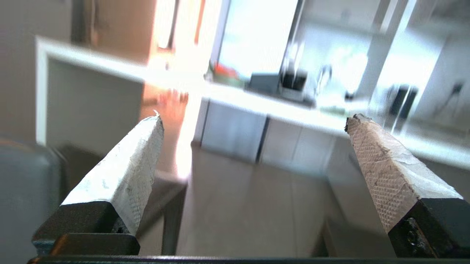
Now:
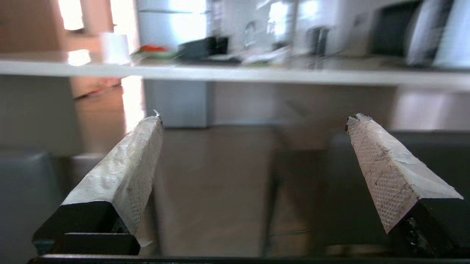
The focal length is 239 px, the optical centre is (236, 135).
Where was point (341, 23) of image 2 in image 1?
[434, 86]
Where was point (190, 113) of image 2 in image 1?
[241, 143]
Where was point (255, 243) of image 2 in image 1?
out of view
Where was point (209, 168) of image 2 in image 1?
[245, 207]
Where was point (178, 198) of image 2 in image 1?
[204, 231]
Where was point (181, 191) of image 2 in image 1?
[210, 225]
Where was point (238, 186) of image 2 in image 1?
[272, 239]
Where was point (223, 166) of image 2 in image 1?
[261, 210]
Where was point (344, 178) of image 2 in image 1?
out of view
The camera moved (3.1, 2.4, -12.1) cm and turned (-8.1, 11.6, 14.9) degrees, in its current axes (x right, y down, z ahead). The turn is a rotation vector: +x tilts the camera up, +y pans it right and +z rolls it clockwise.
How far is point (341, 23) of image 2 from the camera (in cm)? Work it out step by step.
Match in image 1: (434, 86)
Lens distortion: small
Corrected for the turn = (434, 86) rotated by (8.1, -11.6, -14.9) degrees = (350, 18)
Parallax in x = 350 - 341 = 9 px, too small to triangulate
Depth ≈ 232.3 cm
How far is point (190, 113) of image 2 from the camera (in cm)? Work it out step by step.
Match in image 1: (241, 143)
Lens distortion: small
Corrected for the turn = (241, 143) rotated by (8.1, -11.6, -14.9) degrees = (190, 114)
Parallax in y = 114 - 113 = 1 px, too small to triangulate
Depth ≈ 252.4 cm
